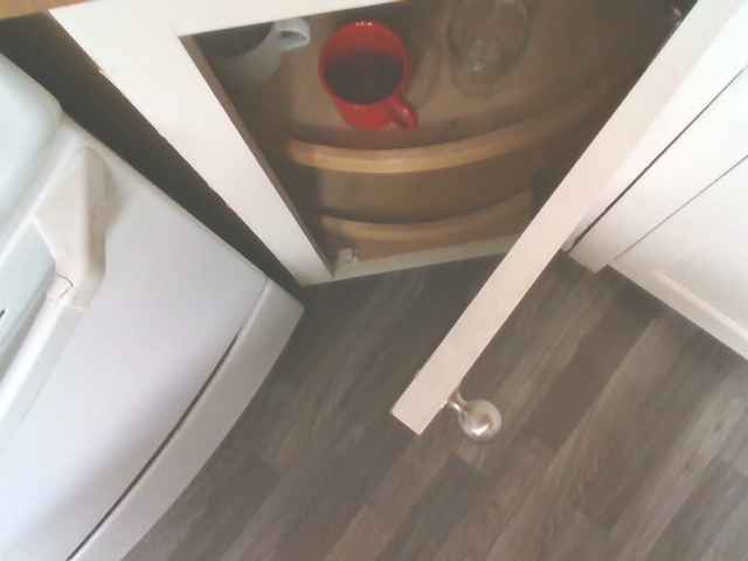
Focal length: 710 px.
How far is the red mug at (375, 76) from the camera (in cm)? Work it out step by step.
True span ~ 8.5 cm
Edge pixels: (323, 83), (409, 72)
Span in the image = sqrt((409 - 323)**2 + (83 - 72)**2) = 87 px
Distance = focal length * true span / span in the image = 710 * 8.5 / 87 = 69.4 cm
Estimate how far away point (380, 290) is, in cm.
117.2
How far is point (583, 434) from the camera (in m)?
1.12
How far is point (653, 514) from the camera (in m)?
1.10
